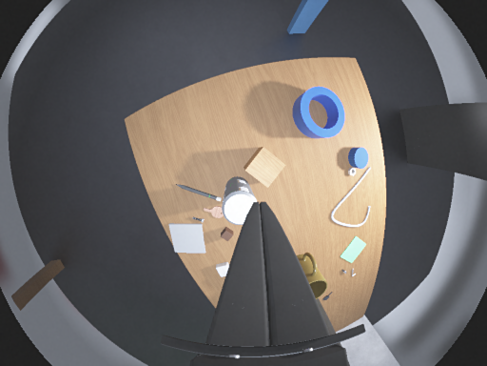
What advance is still needed to bring the fingertips level with the cube at x=263, y=166 (meters)?
=> 0.156
Distance of the roll of tape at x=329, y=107 from the gripper fingertips (meters)?
=> 0.317
How far off are the gripper fingertips from the plug at x=223, y=269 (meters)?
=> 0.315
